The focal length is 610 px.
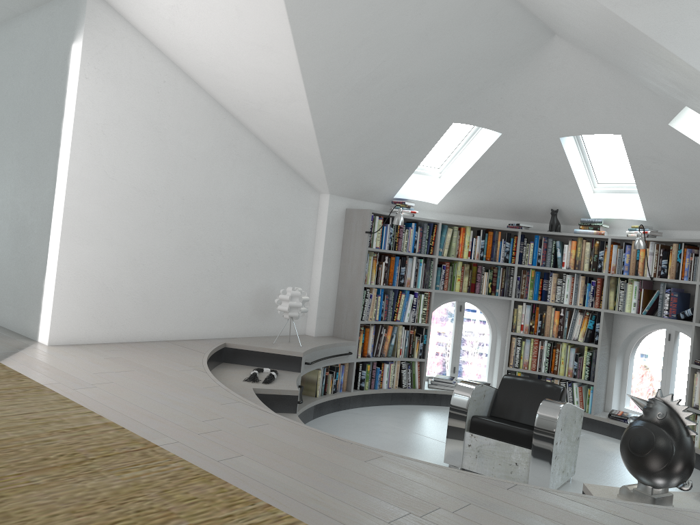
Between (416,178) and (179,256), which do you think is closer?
(179,256)

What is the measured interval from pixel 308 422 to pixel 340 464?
124 inches

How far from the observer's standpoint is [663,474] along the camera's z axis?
9.09 ft

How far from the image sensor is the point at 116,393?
3261 mm

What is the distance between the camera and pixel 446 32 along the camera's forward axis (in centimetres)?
452

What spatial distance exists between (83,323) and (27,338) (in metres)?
0.43

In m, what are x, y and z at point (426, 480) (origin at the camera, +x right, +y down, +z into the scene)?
(0.31, 0.95, 2.44)

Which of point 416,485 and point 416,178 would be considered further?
point 416,178

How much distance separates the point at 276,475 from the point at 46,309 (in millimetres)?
2842

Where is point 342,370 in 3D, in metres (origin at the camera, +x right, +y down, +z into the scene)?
(-0.07, 1.28, 6.15)

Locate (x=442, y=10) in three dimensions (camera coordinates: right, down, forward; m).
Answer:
(0.66, -1.66, 4.29)

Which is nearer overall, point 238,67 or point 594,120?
point 238,67

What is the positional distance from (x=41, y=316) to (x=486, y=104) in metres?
4.14

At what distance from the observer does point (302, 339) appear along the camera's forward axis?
594 centimetres

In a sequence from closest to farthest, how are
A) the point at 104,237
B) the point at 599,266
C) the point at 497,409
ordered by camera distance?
the point at 104,237 → the point at 497,409 → the point at 599,266

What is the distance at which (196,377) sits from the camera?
151 inches

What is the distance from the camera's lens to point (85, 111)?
4.43 metres

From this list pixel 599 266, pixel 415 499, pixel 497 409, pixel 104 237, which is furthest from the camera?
pixel 599 266

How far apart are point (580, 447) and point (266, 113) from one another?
13.8ft

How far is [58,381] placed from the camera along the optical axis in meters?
3.39

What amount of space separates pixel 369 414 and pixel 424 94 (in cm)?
314

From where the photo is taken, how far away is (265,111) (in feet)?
16.8

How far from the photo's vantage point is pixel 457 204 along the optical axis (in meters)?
6.96
